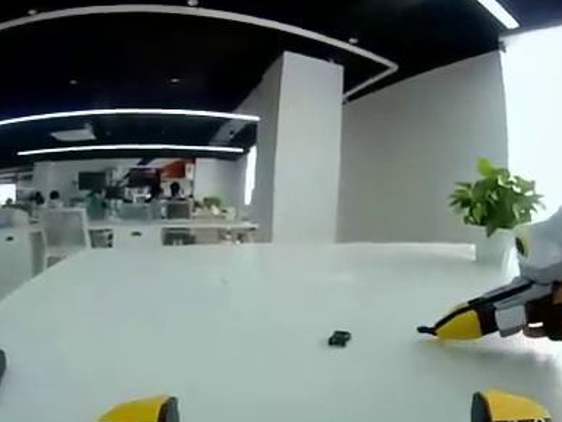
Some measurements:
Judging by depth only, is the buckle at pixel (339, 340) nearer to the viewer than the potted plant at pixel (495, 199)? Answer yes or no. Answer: Yes
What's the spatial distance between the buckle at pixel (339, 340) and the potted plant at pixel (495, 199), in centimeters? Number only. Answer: 91.0
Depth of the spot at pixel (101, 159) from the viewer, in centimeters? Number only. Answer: 507.7
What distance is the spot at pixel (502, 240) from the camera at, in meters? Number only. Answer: 0.859
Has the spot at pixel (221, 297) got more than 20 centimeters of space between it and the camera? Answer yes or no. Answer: Yes
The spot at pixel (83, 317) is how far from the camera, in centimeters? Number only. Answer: 33.6
